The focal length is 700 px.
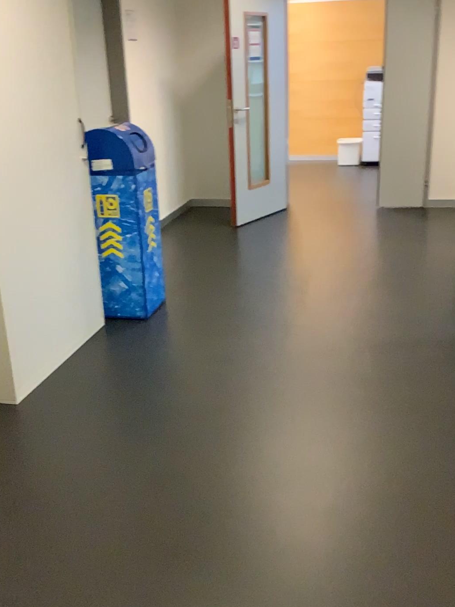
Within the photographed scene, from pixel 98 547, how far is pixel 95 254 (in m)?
2.12

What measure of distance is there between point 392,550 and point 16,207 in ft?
6.74

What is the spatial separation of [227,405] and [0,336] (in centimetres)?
103

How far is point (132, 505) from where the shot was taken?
2.39 metres

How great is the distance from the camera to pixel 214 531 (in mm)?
2238

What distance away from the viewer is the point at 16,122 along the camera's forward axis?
118 inches

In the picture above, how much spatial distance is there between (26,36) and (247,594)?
2.42 meters

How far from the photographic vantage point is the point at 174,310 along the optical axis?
4.21m

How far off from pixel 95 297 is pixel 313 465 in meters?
1.84

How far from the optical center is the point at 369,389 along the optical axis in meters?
3.13

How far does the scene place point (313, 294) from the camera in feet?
14.4

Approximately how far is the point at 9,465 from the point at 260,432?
978 millimetres

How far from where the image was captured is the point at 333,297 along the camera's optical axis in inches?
170

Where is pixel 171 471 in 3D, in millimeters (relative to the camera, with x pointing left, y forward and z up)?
(206, 2568, -620)

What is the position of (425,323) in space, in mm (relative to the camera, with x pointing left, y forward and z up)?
(-1089, 3831, -110)

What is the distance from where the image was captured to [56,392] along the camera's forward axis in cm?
323

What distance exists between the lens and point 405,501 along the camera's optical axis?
92.4 inches

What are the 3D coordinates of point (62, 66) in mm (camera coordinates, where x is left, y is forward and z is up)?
(779, 3310, 1121)
